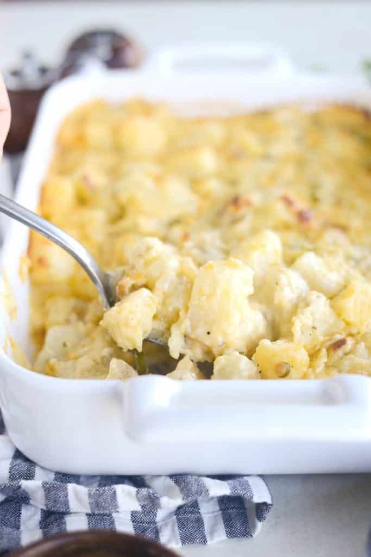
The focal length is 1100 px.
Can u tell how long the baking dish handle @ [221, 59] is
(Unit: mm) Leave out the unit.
98
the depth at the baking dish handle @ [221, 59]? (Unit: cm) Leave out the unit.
81.2
